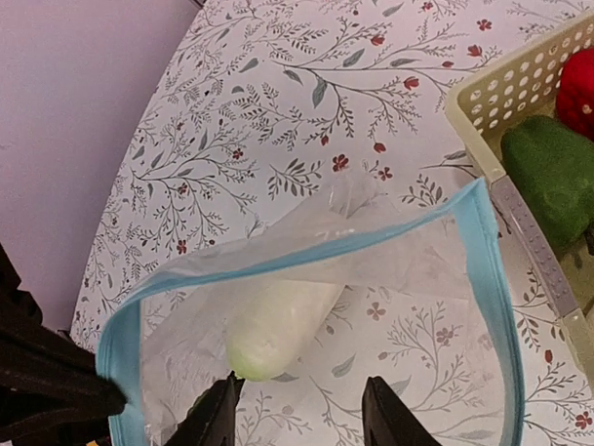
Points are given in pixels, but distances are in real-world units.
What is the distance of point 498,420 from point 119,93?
68.9cm

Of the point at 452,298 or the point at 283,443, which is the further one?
the point at 283,443

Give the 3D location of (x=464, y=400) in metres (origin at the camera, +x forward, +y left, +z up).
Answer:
(0.200, -0.124, -0.130)

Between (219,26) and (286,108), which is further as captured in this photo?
(219,26)

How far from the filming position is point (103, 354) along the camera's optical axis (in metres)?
0.07

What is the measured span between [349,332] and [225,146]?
25.2 cm

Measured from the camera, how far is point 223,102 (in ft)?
1.34

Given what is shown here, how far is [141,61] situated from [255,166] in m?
0.39

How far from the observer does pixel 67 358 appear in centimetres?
7.2

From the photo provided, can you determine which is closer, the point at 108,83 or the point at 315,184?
the point at 315,184

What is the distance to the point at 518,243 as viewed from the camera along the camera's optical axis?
0.21 meters

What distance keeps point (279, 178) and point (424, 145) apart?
0.474 ft

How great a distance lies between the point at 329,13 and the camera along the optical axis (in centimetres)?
36.3

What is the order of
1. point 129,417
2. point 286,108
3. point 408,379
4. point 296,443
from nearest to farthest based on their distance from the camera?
point 129,417, point 408,379, point 296,443, point 286,108

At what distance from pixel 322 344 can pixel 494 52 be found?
1.022 ft

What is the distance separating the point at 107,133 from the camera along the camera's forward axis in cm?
51.7

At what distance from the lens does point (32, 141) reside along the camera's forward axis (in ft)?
1.33

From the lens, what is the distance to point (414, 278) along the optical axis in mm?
244

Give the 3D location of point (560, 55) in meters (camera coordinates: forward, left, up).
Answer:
(0.164, -0.188, 0.119)

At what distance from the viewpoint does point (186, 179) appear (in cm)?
40.2

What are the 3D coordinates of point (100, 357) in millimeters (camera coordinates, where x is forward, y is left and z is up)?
(73, 52, -36)

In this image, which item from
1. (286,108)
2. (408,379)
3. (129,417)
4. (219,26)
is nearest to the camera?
(129,417)

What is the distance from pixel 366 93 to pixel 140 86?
45.5 centimetres
